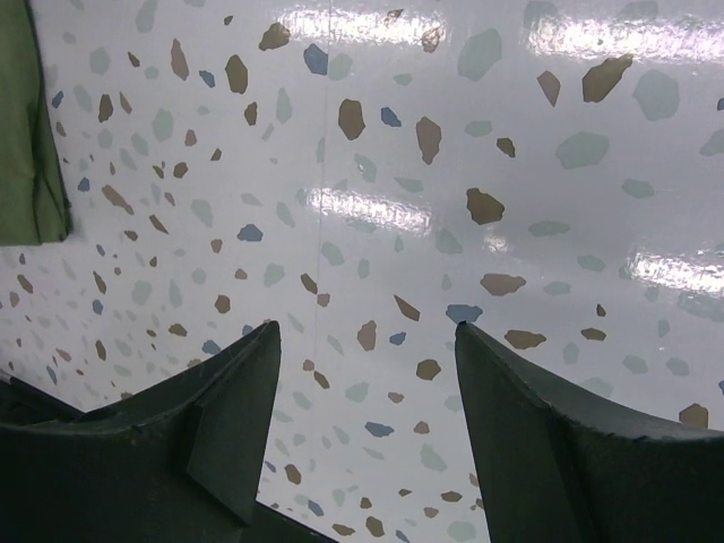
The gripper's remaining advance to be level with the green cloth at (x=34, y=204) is 17.4 cm.
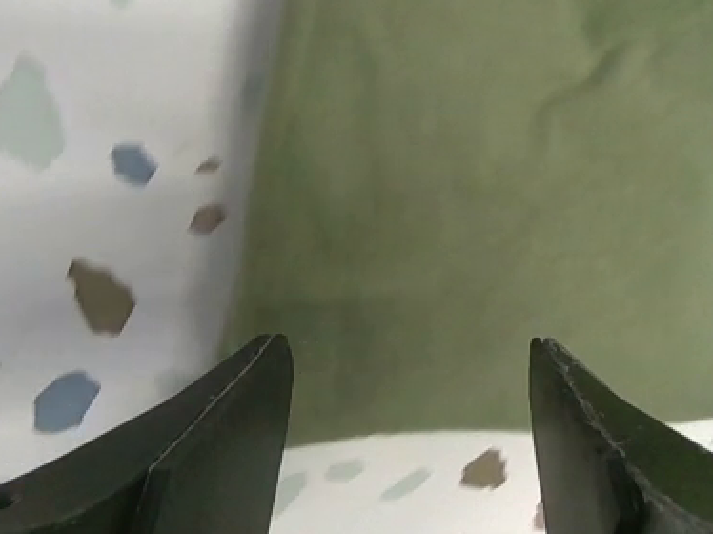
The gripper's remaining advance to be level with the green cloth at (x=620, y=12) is 9.9 cm.
